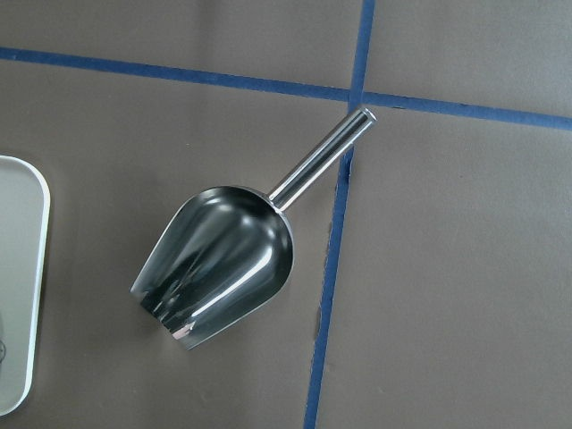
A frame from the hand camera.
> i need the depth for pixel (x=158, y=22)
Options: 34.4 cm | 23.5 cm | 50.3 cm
34.4 cm
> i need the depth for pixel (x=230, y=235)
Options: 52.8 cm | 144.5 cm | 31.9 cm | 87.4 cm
31.9 cm
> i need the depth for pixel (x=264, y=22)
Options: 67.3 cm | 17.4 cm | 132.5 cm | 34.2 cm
34.2 cm
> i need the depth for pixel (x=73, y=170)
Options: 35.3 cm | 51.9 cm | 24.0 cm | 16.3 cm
35.3 cm
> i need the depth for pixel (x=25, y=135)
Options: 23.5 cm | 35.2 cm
35.2 cm
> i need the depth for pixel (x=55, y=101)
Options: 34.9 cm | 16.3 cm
34.9 cm
